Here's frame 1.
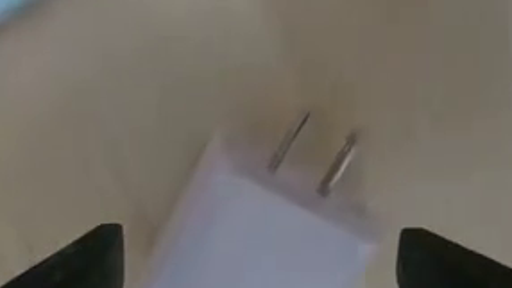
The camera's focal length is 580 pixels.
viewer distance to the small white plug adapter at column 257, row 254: 12cm
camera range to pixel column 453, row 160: 14cm
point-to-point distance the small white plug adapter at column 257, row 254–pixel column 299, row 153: 3cm
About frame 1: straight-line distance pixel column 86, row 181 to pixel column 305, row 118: 5cm
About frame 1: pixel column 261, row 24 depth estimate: 13cm
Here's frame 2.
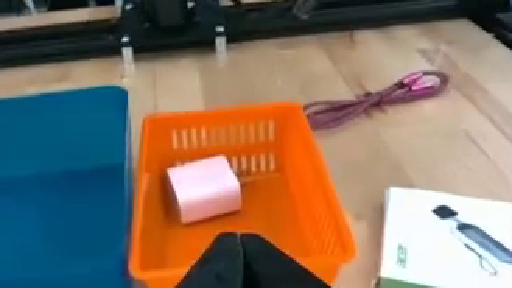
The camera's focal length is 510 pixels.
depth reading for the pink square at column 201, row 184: 34cm
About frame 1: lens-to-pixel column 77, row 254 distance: 9cm
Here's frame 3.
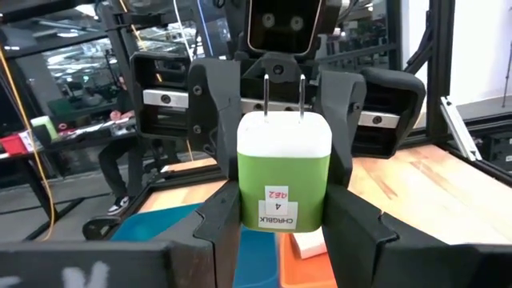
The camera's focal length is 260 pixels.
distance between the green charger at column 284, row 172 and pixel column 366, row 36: 378cm
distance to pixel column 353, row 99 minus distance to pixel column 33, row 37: -280cm
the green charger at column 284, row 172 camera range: 9cm
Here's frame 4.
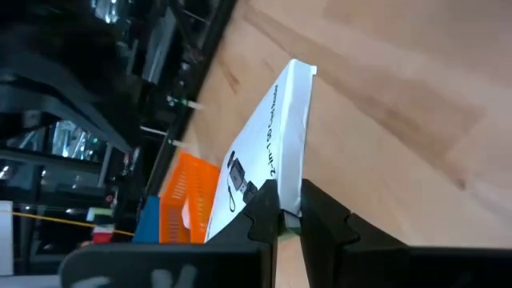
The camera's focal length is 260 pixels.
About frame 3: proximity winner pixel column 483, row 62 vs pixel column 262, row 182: pixel column 262, row 182
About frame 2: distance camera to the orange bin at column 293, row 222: 34cm
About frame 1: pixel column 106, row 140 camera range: 14cm
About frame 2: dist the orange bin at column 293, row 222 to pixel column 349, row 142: 11cm
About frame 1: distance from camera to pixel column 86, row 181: 14cm
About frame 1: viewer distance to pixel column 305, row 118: 14cm
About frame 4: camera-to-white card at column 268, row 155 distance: 11cm
